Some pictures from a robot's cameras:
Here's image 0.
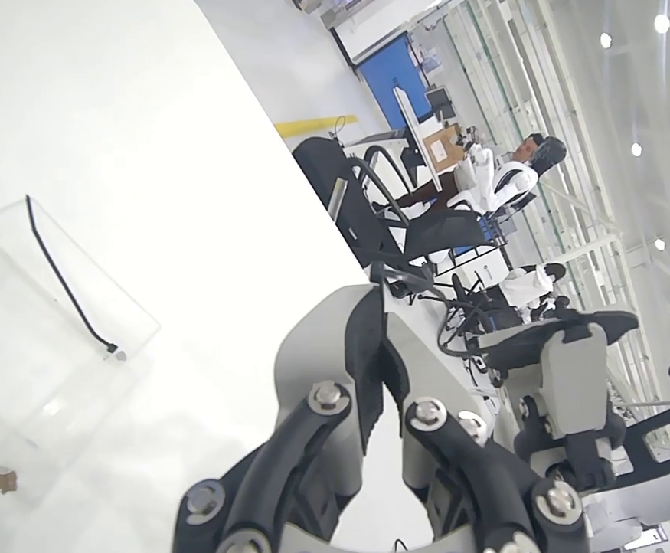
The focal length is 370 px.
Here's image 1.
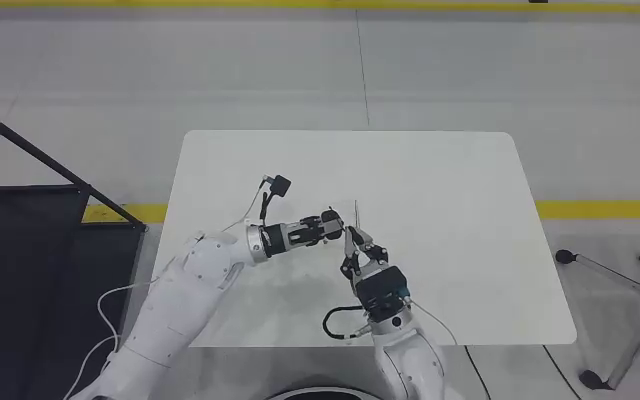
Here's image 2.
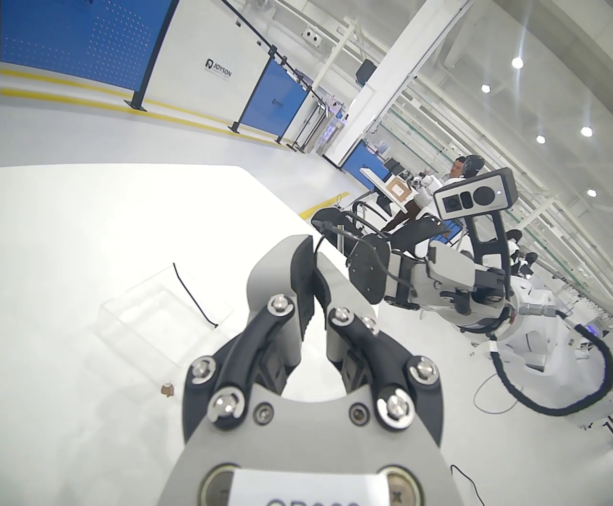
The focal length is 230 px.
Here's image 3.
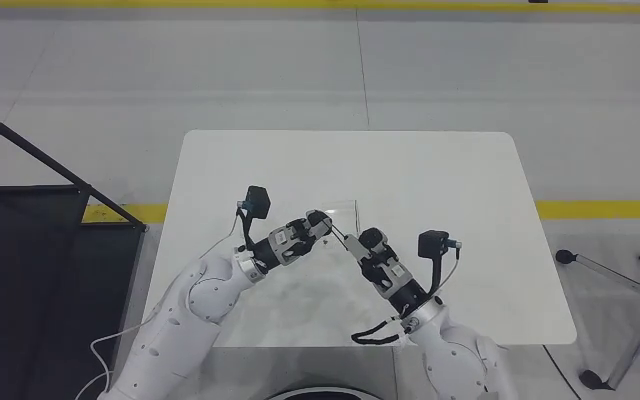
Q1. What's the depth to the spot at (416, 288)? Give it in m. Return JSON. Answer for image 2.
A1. {"value_m": 0.21}

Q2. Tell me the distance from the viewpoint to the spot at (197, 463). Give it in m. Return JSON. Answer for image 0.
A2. {"value_m": 0.25}

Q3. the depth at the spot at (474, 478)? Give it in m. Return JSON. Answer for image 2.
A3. {"value_m": 1.47}

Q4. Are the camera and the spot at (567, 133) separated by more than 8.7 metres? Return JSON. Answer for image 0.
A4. {"value": false}

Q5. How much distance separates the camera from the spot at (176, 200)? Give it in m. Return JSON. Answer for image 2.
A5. {"value_m": 0.42}

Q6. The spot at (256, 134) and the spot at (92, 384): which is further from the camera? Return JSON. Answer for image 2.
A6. {"value": "spot at (256, 134)"}

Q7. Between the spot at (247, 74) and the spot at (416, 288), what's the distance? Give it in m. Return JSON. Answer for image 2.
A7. {"value_m": 3.39}

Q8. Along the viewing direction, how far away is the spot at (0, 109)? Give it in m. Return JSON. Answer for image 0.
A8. {"value_m": 0.25}

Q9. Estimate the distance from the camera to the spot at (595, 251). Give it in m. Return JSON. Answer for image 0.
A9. {"value_m": 5.25}

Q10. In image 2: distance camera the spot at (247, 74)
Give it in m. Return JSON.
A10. {"value_m": 2.65}

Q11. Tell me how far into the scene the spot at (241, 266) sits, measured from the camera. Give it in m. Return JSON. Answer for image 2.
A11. {"value_m": 0.41}

